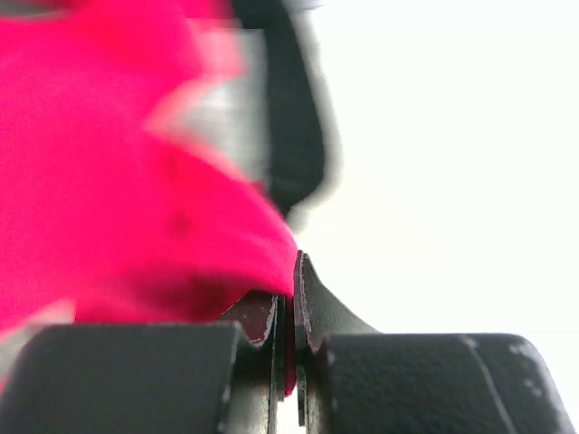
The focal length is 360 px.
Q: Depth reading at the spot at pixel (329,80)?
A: Approximately 50.0 cm
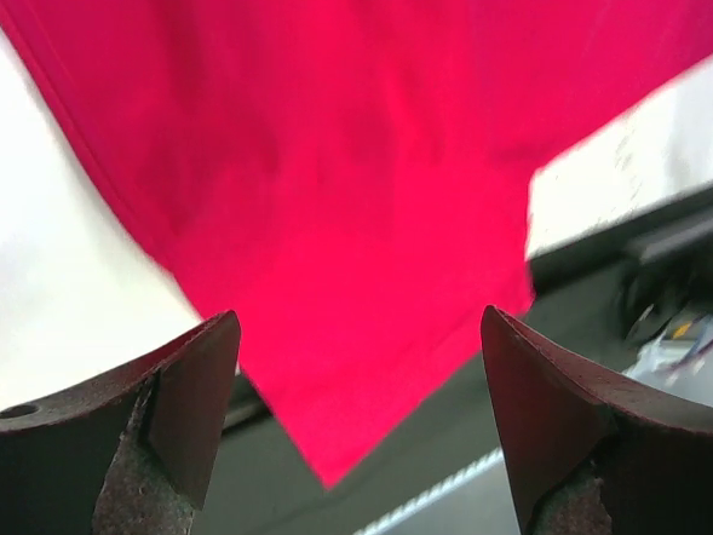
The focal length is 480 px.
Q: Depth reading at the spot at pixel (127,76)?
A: Approximately 17.0 cm
